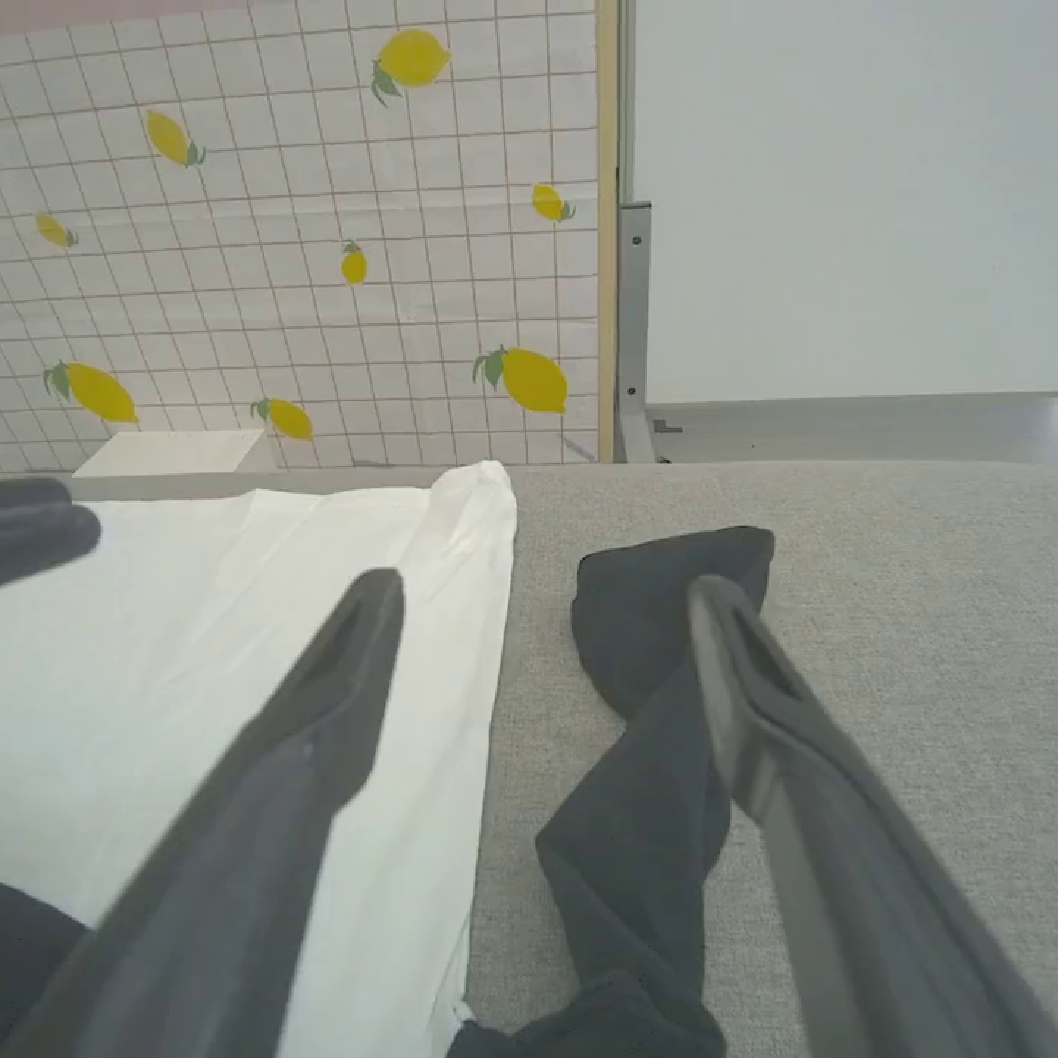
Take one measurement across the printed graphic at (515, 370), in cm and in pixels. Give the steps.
Real size ≈ 10.9 cm
Edges: (486, 354), (565, 399)
Size in the image = √((565 - 486)² + (399 - 354)²) = 91 px
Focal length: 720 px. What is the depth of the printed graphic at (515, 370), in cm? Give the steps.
Depth = focal length × real size / size in the image = 720 × 10.9 / 91 = 86.2 cm
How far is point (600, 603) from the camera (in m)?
0.296
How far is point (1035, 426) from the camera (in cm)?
106.7
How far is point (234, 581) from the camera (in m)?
0.340
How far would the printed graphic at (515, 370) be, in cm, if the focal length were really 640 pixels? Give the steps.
Depth = focal length × real size / size in the image = 640 × 10.9 / 91 = 76.7 cm
